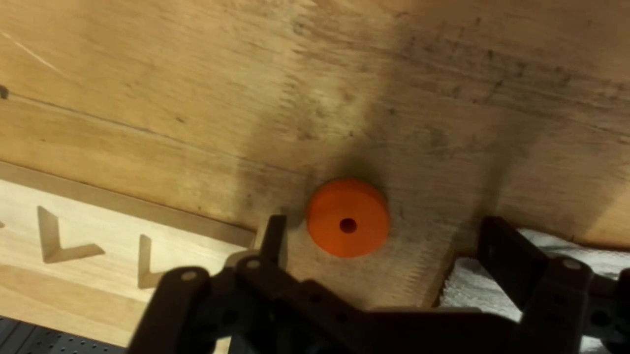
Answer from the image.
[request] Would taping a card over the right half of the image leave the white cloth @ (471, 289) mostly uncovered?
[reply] No.
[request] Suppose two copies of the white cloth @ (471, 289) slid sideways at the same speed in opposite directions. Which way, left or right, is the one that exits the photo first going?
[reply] Right.
